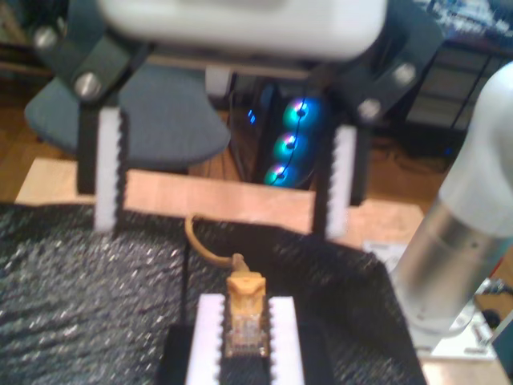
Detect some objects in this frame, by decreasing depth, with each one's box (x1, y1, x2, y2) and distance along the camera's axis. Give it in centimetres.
grey chair: [26, 0, 230, 171]; 133.5 cm
black plastic sheet: [0, 205, 426, 384]; 44.3 cm

